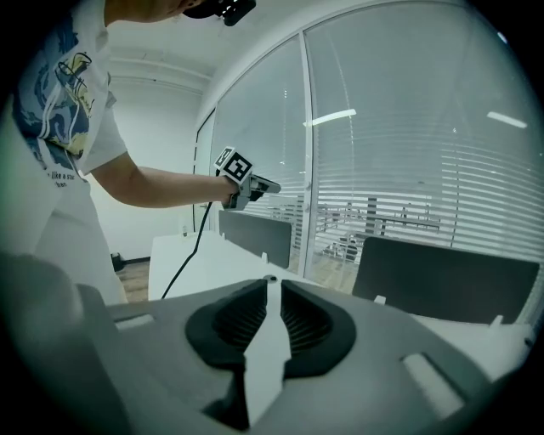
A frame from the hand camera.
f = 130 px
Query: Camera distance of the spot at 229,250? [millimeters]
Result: 851 millimeters
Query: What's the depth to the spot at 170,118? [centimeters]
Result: 163 centimeters
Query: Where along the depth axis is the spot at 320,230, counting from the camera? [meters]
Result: 0.51 meters
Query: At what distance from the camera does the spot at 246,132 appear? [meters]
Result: 0.83 meters
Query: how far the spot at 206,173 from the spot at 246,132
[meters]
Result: 0.86 meters
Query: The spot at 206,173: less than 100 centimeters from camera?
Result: no
